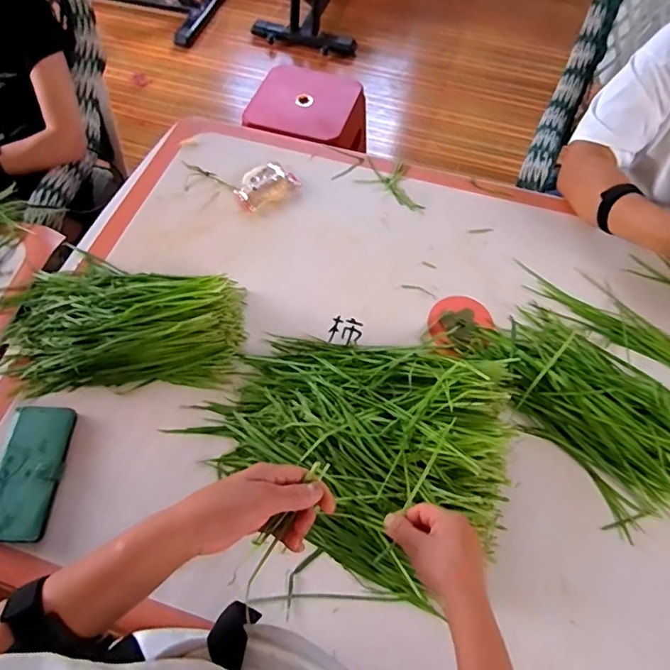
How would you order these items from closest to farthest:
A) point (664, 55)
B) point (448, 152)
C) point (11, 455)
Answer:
point (11, 455)
point (664, 55)
point (448, 152)

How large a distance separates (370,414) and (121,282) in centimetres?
39.6

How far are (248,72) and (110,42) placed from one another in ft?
1.849

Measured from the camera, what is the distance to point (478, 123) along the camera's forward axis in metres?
2.036

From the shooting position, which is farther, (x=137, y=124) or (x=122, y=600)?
(x=137, y=124)

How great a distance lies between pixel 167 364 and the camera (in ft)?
2.191

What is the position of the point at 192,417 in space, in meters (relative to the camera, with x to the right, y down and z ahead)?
(-0.188, 0.109, 0.658)

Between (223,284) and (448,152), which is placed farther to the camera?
(448,152)

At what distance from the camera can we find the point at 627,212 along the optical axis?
72.8 cm

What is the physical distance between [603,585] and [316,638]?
0.336 meters

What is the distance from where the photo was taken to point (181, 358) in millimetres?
666

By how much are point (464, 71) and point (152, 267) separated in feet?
6.445

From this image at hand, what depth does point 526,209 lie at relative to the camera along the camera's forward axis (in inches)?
32.63

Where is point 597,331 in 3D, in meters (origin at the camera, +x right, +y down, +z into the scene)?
(0.379, -0.005, 0.717)

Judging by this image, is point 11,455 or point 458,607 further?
point 11,455

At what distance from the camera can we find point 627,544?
0.590 m

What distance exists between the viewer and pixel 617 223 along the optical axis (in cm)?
74.3

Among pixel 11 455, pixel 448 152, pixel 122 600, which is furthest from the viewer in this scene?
pixel 448 152

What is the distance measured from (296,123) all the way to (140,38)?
1.246 m

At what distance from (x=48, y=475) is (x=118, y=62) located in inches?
77.66

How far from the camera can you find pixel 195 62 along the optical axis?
83.99 inches

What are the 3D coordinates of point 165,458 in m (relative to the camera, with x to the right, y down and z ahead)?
(-0.216, 0.158, 0.633)

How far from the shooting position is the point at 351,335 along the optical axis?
721mm
